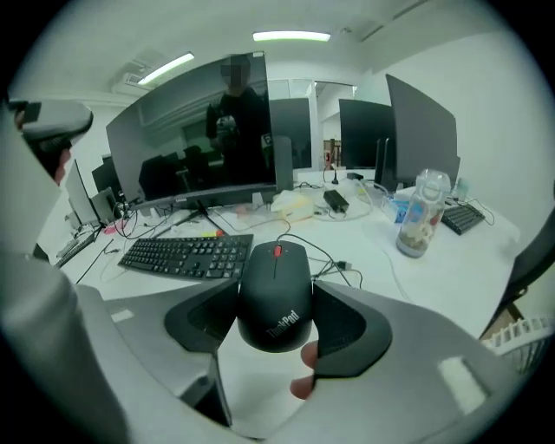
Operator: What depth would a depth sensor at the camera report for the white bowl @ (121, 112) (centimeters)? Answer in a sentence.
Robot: I don't see a white bowl.
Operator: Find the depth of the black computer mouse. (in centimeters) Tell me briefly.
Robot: About 8.9 centimeters from the camera.
